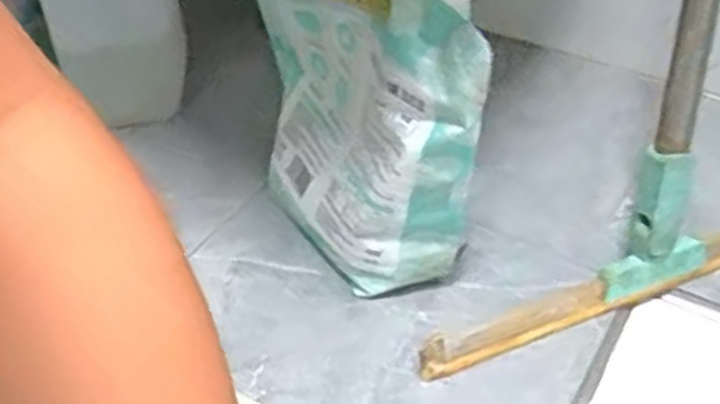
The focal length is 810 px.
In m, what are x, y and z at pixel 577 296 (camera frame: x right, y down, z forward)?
(0.150, 0.065, 0.578)

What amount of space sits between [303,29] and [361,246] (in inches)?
6.55

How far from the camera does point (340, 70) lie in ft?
1.944

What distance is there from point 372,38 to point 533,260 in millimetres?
223

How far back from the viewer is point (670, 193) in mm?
556

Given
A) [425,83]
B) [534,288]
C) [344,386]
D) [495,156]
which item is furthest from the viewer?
[495,156]

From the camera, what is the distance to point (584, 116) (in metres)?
0.791

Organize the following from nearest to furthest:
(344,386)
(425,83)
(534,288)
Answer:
(425,83)
(344,386)
(534,288)

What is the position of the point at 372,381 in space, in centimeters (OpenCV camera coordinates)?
(0.8, 11.8, 55.0)

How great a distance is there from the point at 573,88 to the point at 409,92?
39.0cm

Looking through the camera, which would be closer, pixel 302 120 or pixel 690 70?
pixel 690 70

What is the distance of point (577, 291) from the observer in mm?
583

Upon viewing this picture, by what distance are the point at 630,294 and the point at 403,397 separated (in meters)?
0.176

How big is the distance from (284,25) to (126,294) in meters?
0.424

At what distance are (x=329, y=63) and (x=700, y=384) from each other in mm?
362

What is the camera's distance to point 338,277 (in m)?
0.621

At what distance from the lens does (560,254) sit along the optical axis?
2.097ft

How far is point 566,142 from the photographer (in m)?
0.756

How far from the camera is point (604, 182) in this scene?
27.70 inches

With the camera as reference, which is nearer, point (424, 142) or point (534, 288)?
point (424, 142)

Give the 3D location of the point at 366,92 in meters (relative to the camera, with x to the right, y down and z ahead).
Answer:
(0.004, -0.075, 0.549)

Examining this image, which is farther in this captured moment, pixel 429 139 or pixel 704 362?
pixel 704 362

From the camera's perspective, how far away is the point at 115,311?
21.5cm
